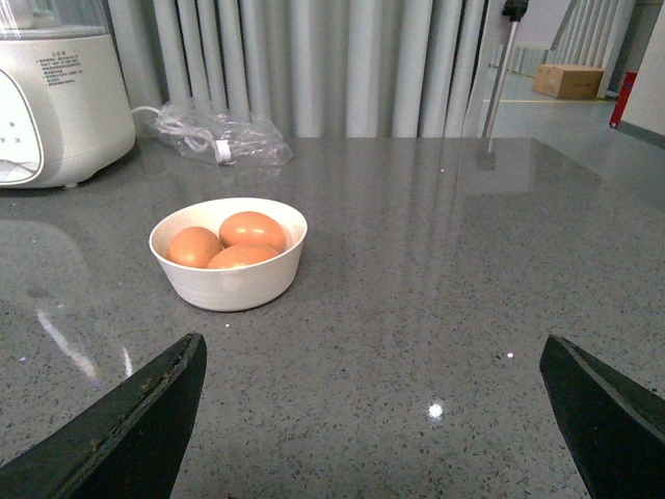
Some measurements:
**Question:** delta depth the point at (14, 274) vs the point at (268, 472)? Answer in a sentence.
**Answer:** Relative to the point at (268, 472), the point at (14, 274) is further back by 15.0 cm.

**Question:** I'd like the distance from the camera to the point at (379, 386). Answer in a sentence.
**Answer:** The point at (379, 386) appears at a camera distance of 25.3 cm.

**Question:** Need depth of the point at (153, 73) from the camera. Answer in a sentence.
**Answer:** The point at (153, 73) is at a depth of 68.7 cm.

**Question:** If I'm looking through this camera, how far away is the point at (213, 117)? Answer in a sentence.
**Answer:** The point at (213, 117) sits 62.6 cm from the camera.

